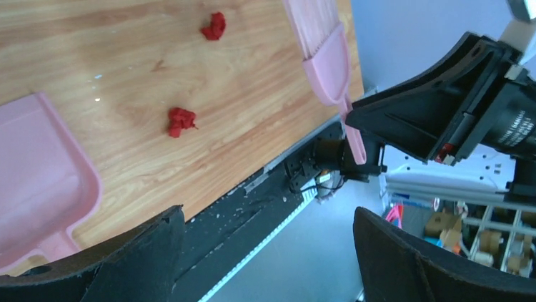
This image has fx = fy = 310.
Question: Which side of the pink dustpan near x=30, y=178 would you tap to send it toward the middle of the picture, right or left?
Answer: left

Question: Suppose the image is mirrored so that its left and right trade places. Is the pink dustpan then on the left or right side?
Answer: right

